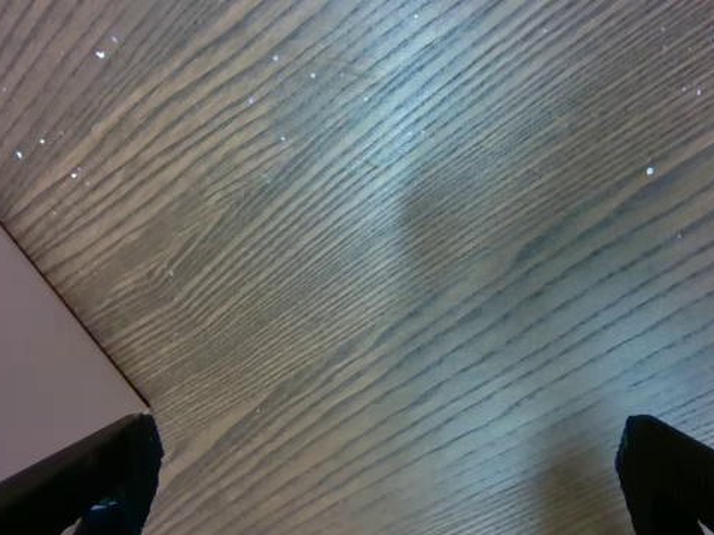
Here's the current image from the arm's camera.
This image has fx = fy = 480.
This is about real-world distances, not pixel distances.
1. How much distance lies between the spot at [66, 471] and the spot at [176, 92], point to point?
200 mm.
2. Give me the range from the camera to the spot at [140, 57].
232 mm.
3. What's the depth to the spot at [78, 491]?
75 mm.
